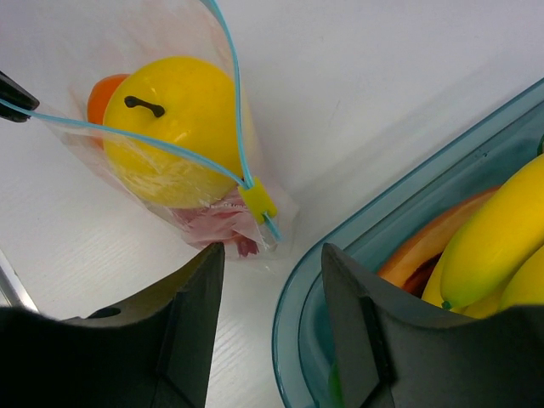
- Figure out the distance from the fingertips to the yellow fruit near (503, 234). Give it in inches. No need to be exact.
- 5 inches
